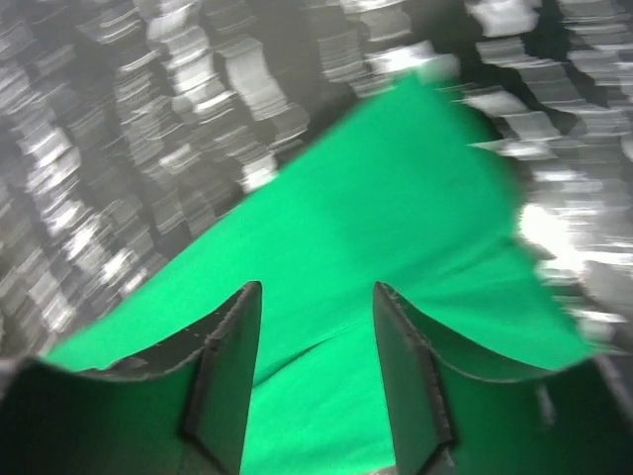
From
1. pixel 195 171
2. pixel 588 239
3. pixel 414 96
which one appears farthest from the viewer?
pixel 195 171

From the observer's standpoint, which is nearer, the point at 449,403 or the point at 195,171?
the point at 449,403

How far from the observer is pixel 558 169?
20.2 centimetres

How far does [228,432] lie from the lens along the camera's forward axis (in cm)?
9.9

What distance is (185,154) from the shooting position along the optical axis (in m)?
0.31

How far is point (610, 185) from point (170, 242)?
12.43 inches

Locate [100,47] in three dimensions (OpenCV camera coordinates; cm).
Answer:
(-19.2, -16.9, 33.3)

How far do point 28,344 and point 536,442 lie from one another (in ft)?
1.99

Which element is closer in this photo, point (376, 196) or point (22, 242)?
point (376, 196)

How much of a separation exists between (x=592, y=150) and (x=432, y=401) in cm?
18.3

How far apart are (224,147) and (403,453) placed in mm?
250

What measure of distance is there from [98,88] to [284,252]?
233 mm

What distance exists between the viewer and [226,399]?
9.5 centimetres

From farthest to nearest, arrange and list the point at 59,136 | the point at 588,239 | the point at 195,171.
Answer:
the point at 59,136 → the point at 195,171 → the point at 588,239

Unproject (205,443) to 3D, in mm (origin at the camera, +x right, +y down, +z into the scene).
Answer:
(-24, 42, 79)

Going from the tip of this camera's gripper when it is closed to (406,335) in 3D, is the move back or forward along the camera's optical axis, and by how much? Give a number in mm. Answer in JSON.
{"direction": "back", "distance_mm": 53}

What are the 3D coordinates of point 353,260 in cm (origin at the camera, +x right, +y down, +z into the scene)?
(2.2, 1.3, 26.4)

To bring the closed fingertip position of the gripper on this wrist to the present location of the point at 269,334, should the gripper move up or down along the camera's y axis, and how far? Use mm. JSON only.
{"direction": "down", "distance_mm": 55}

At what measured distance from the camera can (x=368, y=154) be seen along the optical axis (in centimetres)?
24.6

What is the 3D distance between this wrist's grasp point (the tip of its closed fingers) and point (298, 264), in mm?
135

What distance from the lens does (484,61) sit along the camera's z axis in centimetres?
20.8

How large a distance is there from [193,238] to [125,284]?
109 millimetres

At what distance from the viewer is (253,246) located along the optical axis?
0.977 feet

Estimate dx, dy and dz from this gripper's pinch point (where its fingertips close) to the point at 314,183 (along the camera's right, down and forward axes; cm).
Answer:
(-0.3, -5.9, 11.7)

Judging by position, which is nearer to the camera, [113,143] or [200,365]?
[200,365]

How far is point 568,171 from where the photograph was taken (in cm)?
20.0

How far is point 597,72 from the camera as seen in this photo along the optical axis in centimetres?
18.7
